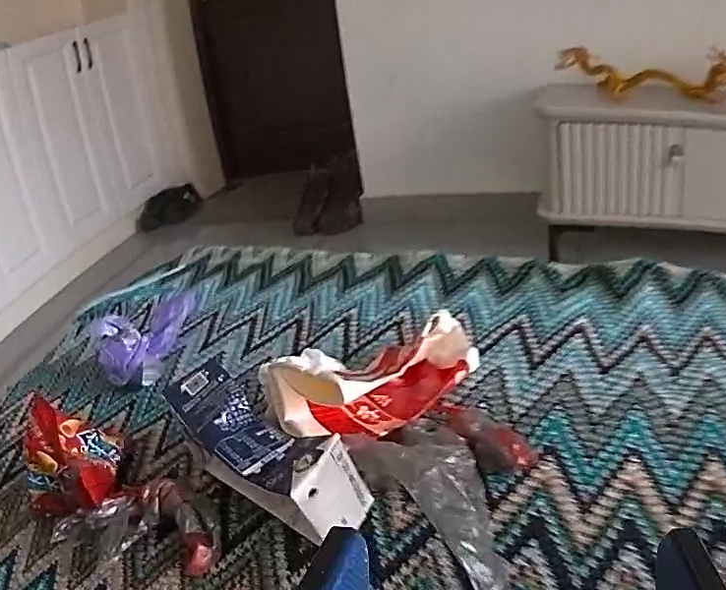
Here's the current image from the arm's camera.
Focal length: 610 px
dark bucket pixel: Not in view
distant one of the surface at (197,232), the carton: The surface at (197,232)
est. distance the surface at (186,206) to the surface at (248,162): 0.41 meters
red-and-white wrapper pixel: (373,383)
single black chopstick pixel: Not in view
